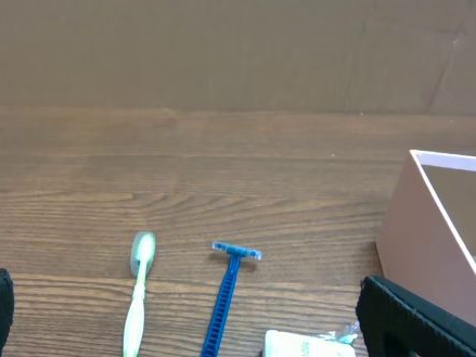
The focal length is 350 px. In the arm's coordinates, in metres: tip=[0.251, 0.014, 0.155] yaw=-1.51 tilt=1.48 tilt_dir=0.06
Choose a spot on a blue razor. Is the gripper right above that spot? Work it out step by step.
Blue razor: pixel (226, 292)
Going straight down, the gripper lands: below the image
Gap right in the image ~ 0.033 m
Gap up in the image ~ 0.124 m
Image right, in the arm's axes = (cos(yaw), sin(yaw)) = (cos(-1.51), sin(-1.51)) = (0.061, -0.998)
Image up, in the arm's axes = (-sin(yaw), cos(yaw)) = (0.998, 0.061)
Move = gap right * image right + gap up * image up = 0.033 * (0.061, -0.998) + 0.124 * (0.998, 0.061) = (0.126, -0.025) m
Target = tip + move = (0.251, 0.014) + (0.126, -0.025) = (0.377, -0.011) m
Length of the move = sqrt(0.126**2 + (-0.025)**2) = 0.128 m
Lined up (within 0.02 m)? 0.128 >= 0.02, so no
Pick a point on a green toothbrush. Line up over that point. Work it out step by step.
Green toothbrush: pixel (139, 292)
Going straight down, the gripper lands: below the image
Gap right in the image ~ -0.035 m
Gap up in the image ~ 0.115 m
Image right, in the arm's axes = (cos(yaw), sin(yaw)) = (cos(-1.51), sin(-1.51)) = (0.061, -0.998)
Image up, in the arm's axes = (-sin(yaw), cos(yaw)) = (0.998, 0.061)
Move = gap right * image right + gap up * image up = -0.035 * (0.061, -0.998) + 0.115 * (0.998, 0.061) = (0.113, 0.042) m
Target = tip + move = (0.251, 0.014) + (0.113, 0.042) = (0.364, 0.056) m
Length of the move = sqrt(0.113**2 + 0.042**2) = 0.121 m
Already lined up (within 0.02 m)? 0.121 >= 0.02, so no
